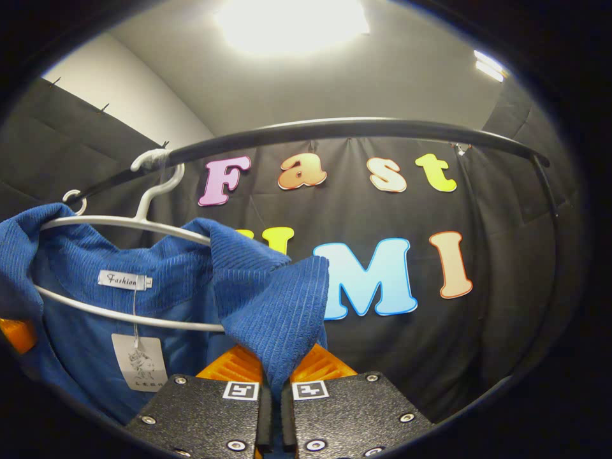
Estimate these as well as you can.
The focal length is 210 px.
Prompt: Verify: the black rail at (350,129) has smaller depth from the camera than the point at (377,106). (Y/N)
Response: Y.

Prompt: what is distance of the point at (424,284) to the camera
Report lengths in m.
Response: Roughly 0.599 metres.

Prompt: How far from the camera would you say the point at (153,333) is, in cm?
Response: Roughly 11.9 centimetres.

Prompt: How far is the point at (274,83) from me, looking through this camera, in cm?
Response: Roughly 161.1 centimetres.

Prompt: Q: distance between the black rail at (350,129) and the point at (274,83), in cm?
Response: Roughly 225.2 centimetres.

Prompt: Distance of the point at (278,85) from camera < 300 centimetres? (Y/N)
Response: Y.

